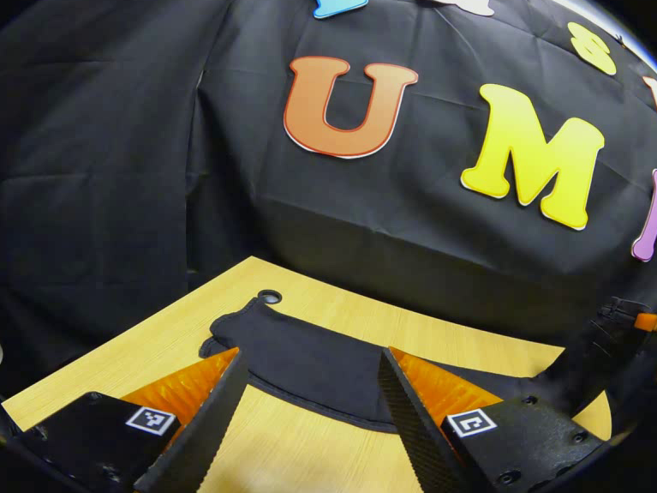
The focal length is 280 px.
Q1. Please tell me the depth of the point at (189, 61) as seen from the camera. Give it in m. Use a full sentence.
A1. The point at (189, 61) lies at roughly 0.539 metres from the camera.

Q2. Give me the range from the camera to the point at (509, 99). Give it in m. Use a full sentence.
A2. The camera sees the point at (509, 99) at a depth of 0.427 metres.

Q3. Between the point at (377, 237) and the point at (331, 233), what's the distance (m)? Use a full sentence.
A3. The direct distance between the point at (377, 237) and the point at (331, 233) works out to 0.110 metres.

